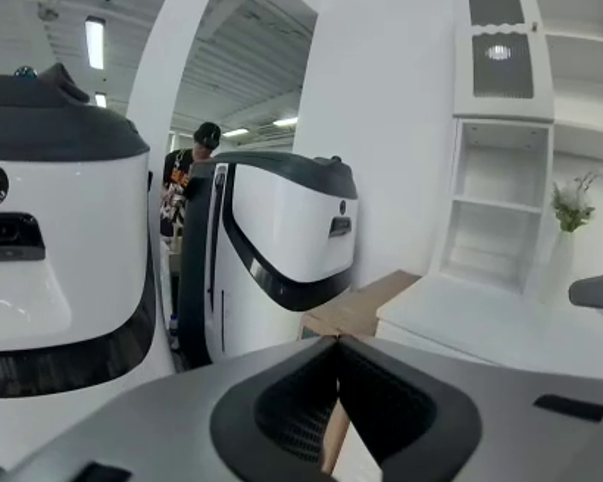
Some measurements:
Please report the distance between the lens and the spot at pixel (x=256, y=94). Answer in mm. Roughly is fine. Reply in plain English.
The z-distance from the camera to the spot at pixel (x=256, y=94) is 3330 millimetres.
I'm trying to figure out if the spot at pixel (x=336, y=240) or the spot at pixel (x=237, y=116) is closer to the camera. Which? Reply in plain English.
Out of the spot at pixel (x=336, y=240) and the spot at pixel (x=237, y=116), closest to the camera is the spot at pixel (x=336, y=240).
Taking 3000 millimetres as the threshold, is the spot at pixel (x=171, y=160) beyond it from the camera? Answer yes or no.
no
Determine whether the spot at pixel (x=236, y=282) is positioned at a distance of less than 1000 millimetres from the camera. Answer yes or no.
yes
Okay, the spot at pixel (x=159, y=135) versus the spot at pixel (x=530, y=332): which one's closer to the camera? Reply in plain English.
In the depth comparison of the spot at pixel (x=159, y=135) and the spot at pixel (x=530, y=332), the closer one is the spot at pixel (x=530, y=332).
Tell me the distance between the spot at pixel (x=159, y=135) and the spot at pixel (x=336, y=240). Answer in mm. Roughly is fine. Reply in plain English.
Taking depth into account, the spot at pixel (x=159, y=135) and the spot at pixel (x=336, y=240) are 902 millimetres apart.
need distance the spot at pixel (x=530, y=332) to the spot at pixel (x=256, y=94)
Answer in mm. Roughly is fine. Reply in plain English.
distance from the spot at pixel (x=530, y=332) to the spot at pixel (x=256, y=94) is roughly 4205 millimetres
